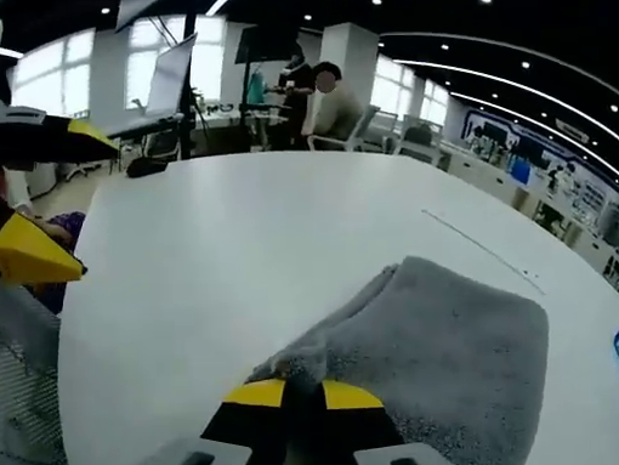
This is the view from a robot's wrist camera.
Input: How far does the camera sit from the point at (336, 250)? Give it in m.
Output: The depth is 0.29 m.
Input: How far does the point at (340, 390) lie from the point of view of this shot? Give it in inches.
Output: Estimated at 3 in.
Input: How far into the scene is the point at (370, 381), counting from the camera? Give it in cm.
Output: Approximately 12 cm.
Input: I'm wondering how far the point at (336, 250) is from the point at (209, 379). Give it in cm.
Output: I'd say 20 cm.
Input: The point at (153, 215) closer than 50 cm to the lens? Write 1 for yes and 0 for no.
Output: 1
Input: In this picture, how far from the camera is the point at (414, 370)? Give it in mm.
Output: Maybe 130 mm.
